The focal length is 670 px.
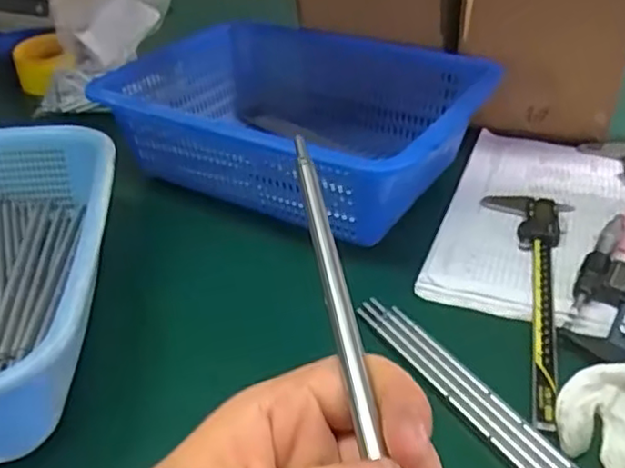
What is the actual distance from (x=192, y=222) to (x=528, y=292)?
330 mm

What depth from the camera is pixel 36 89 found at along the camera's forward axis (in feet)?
2.667

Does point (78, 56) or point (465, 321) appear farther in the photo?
point (78, 56)

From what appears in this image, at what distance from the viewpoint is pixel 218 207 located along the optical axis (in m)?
0.656

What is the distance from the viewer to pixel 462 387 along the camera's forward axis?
45.6cm

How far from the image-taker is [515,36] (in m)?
0.717

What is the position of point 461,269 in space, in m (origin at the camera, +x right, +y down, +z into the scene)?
(0.126, 0.029, 0.567)

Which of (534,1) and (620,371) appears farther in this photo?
(534,1)

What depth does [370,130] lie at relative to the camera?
0.752 meters

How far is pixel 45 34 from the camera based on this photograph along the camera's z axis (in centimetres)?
82.7

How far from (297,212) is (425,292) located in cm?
14.6

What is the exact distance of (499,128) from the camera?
2.490 feet

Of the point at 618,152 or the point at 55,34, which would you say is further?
the point at 55,34

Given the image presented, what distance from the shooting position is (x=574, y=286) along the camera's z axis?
1.736ft

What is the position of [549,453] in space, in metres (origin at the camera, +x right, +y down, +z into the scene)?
(0.144, 0.133, 0.412)

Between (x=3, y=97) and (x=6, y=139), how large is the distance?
275 mm

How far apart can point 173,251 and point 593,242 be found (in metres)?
0.413

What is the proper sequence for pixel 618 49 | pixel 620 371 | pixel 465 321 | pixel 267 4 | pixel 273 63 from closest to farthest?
pixel 620 371 < pixel 465 321 < pixel 618 49 < pixel 273 63 < pixel 267 4

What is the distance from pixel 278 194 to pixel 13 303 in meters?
0.241

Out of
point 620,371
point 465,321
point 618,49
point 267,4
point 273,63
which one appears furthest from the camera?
point 267,4

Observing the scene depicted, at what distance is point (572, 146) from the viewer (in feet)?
2.404

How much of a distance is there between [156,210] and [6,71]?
1.091 feet

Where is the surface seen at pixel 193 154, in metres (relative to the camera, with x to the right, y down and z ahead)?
(-0.115, -0.077, 0.640)
